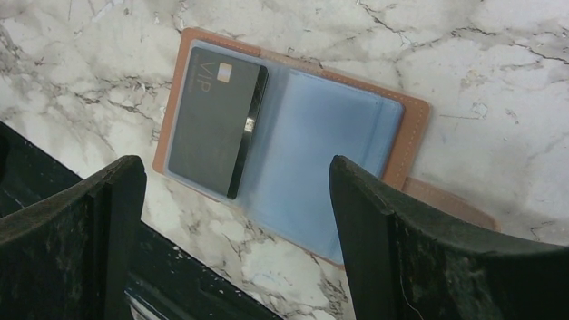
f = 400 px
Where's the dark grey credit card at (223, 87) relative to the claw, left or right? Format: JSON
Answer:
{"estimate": "left"}
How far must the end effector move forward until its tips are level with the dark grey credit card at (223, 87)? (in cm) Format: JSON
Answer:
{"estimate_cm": 8.7}
